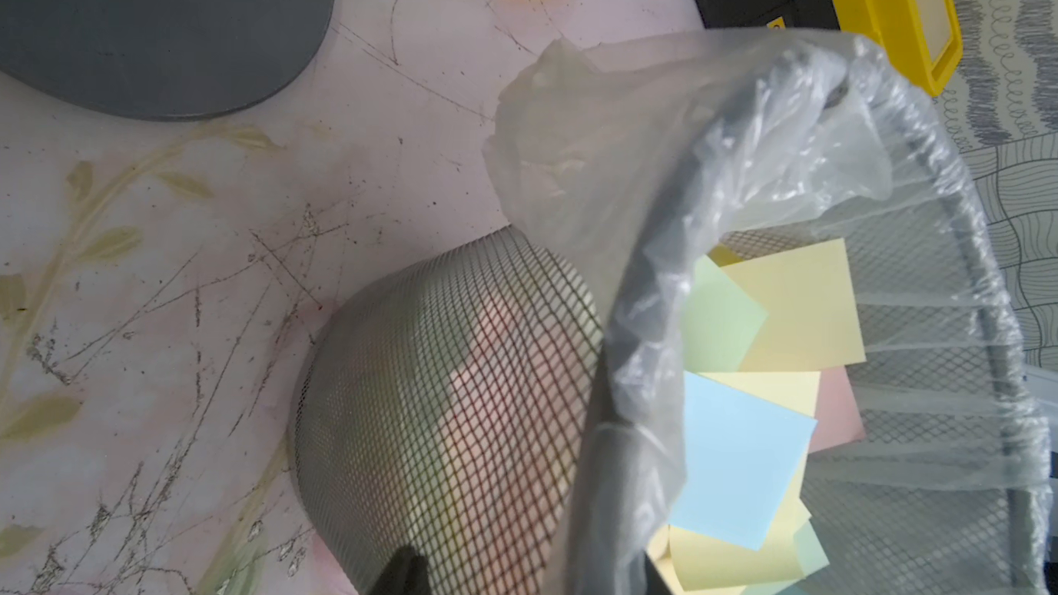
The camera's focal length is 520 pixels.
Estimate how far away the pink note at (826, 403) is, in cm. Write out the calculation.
Actual size ≈ 3.0 cm
Edge pixels: (820, 380), (838, 444)
Apparent size = √((838 − 820)² + (444 − 380)²) = 66 px
Depth = focal length × actual size ÷ apparent size = 520 × 3.0 ÷ 66 = 23.6 cm
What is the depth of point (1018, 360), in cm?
19.3
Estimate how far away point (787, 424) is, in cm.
18.7
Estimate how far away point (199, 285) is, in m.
0.270
